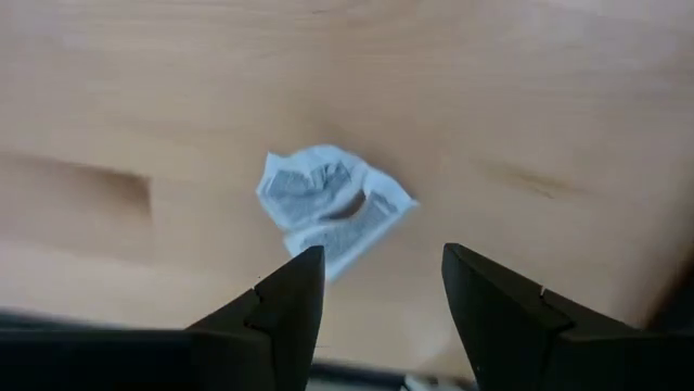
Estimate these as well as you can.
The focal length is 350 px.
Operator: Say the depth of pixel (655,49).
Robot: Roughly 0.127 m.
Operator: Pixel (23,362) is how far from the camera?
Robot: Depth: 0.035 m.
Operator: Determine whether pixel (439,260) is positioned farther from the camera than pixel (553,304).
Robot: Yes.
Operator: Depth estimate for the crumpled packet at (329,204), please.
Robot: Looks like 0.152 m.
